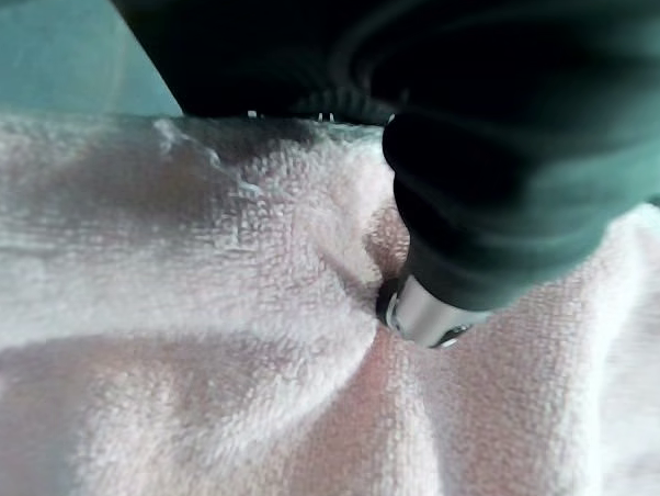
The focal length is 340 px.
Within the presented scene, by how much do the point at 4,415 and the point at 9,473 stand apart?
1.8 centimetres

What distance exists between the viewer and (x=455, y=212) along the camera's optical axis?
65mm

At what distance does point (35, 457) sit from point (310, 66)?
5.68 inches

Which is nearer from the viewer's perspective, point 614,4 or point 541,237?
point 614,4

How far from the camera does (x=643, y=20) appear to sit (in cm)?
3.9

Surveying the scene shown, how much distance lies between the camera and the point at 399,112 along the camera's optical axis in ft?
0.235

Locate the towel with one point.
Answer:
(196, 342)

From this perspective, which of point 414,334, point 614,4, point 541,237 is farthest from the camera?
point 414,334

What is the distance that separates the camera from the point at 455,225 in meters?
0.068

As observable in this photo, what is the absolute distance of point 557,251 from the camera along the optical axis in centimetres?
6.5

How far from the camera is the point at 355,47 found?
6.5cm

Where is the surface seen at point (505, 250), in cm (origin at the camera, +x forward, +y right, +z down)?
(6.6, 3.4, 0.1)

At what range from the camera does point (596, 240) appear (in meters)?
0.064

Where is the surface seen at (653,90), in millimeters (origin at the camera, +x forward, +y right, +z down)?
(43, 40, -20)

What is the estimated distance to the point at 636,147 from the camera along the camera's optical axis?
0.048m

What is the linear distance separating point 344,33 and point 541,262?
0.185 feet
